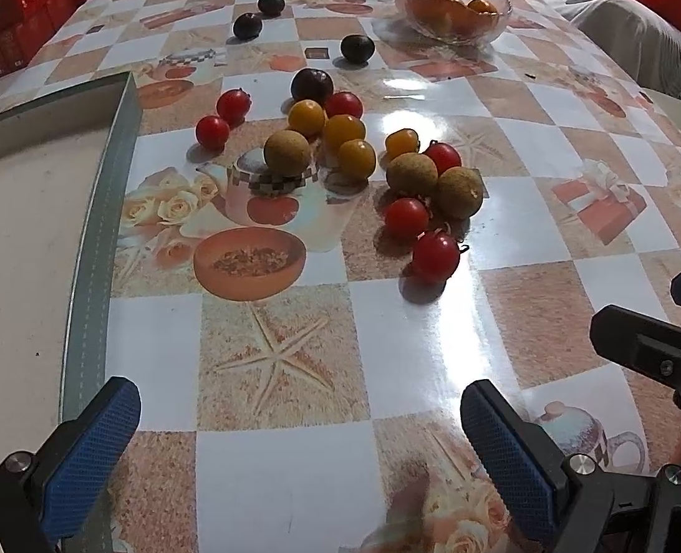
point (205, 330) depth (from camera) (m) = 0.155
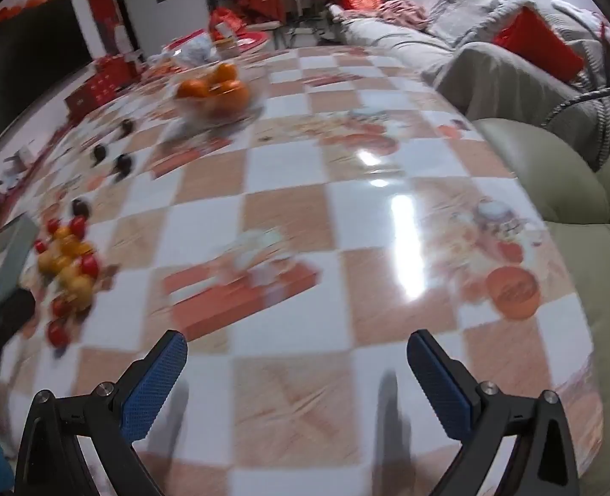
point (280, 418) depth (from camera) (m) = 0.111
